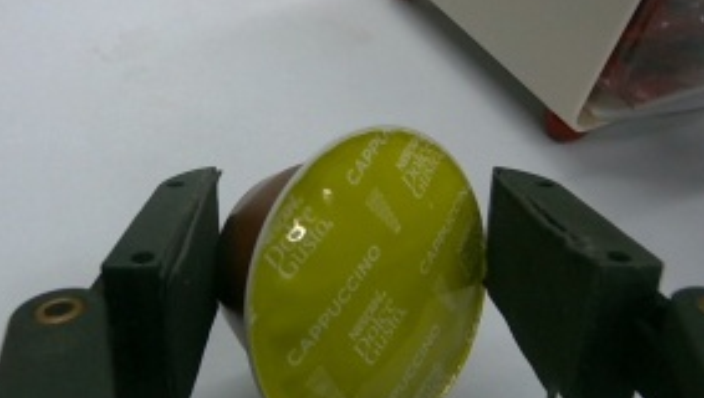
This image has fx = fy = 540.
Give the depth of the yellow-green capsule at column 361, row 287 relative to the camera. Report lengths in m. 0.089 meters.
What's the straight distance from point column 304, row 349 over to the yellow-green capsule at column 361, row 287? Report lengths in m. 0.013 meters.
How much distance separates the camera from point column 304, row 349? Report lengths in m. 0.085 meters.
